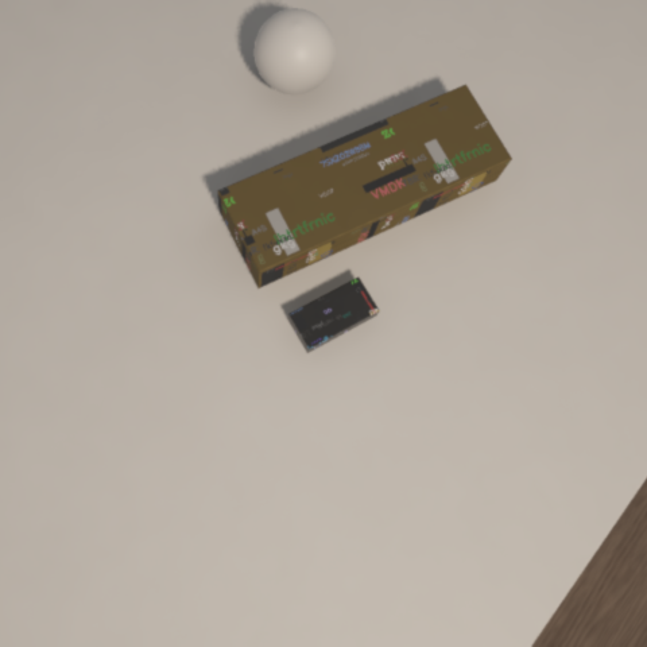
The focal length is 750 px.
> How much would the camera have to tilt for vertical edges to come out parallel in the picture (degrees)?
Around 74 degrees
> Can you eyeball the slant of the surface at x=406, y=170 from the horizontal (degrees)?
Around 0 degrees
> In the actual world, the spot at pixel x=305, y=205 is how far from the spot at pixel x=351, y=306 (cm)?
Around 7 cm
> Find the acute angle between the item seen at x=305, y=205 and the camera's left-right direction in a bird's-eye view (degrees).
Around 27 degrees
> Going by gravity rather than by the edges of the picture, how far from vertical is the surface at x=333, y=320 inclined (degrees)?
Around 90 degrees
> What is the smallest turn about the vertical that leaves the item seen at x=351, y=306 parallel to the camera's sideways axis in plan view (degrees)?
Around 30 degrees
